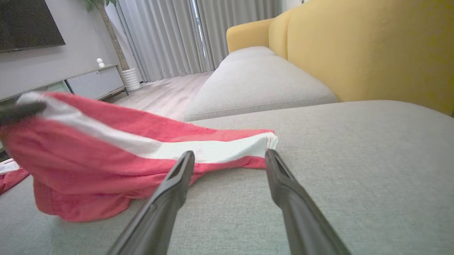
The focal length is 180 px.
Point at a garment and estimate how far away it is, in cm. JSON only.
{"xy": [117, 152], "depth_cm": 20.2}
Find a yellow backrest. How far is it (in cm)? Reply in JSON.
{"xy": [372, 45], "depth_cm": 44.7}
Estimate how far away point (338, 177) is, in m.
0.209
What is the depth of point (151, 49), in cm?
341.5
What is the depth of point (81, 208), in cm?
20.4
